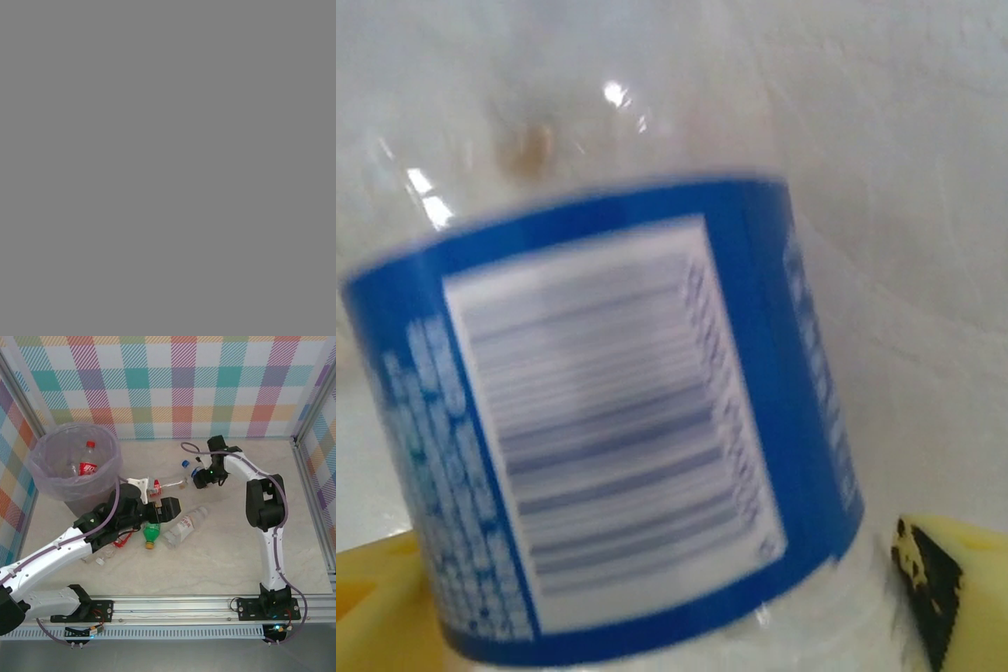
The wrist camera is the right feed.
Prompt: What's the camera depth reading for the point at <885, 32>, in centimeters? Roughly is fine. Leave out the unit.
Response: 10

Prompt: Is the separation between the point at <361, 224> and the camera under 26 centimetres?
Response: yes

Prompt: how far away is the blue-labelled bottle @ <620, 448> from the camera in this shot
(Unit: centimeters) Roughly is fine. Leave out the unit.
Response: 5

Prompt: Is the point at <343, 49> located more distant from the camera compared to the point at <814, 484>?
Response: yes

